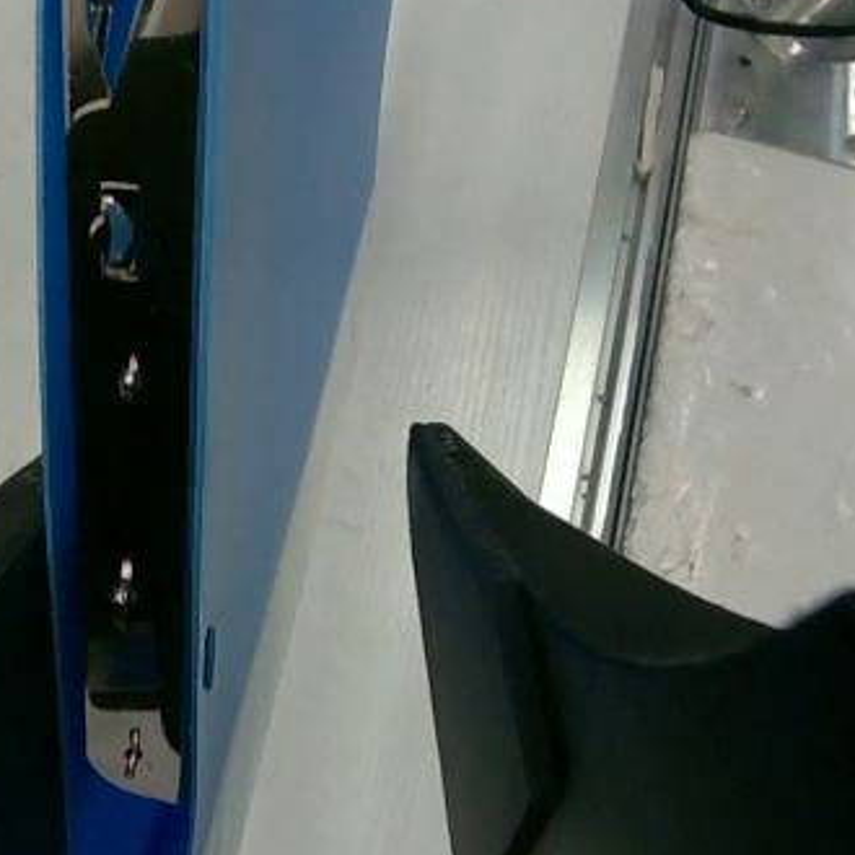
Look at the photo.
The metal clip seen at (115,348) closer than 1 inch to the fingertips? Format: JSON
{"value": false}
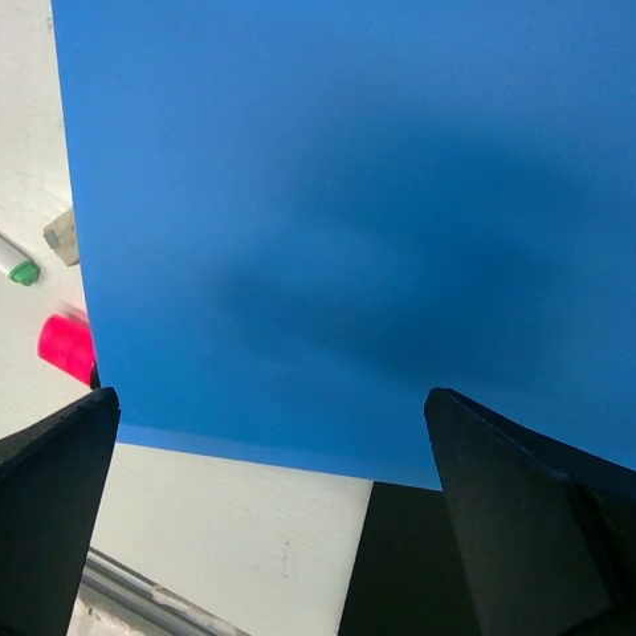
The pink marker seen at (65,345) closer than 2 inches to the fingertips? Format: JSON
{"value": false}
